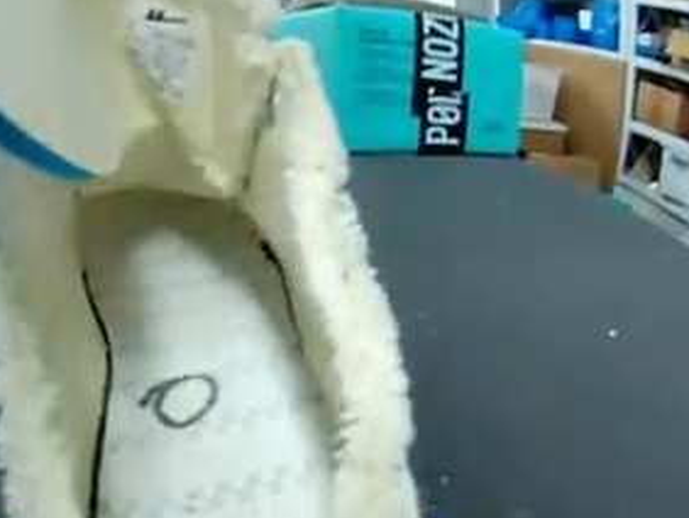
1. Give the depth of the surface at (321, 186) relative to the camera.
4.1 in.
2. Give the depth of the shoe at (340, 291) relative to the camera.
3.7 in.
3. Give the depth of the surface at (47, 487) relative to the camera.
2.3 in.
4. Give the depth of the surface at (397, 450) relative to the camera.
3.0 in.
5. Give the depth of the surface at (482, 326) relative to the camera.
8.2 in.
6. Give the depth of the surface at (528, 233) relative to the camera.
12.7 in.
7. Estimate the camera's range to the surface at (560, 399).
6.6 in.
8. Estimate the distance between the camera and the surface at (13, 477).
2.3 in.
